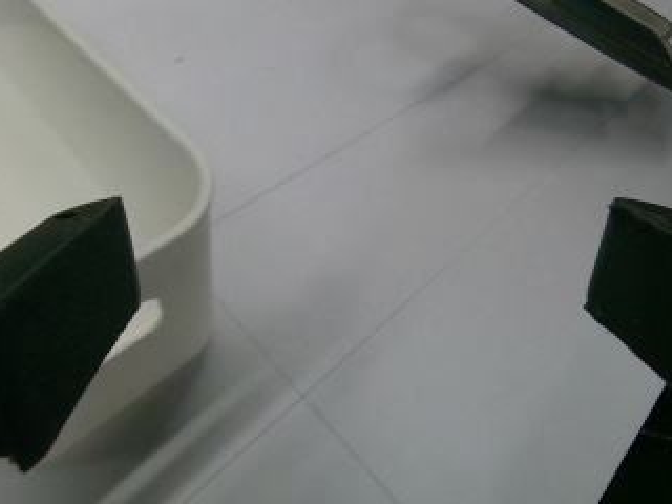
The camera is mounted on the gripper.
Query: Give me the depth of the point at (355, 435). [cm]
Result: 18.0 cm.
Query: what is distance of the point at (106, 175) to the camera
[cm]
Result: The camera is 21.6 cm from the point at (106, 175).
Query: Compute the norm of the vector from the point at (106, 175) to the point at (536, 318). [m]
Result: My estimate is 0.219 m.
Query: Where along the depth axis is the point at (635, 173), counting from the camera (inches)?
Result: The point at (635, 173) sits about 11.6 in away.
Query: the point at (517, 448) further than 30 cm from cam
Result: No
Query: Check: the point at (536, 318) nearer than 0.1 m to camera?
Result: No
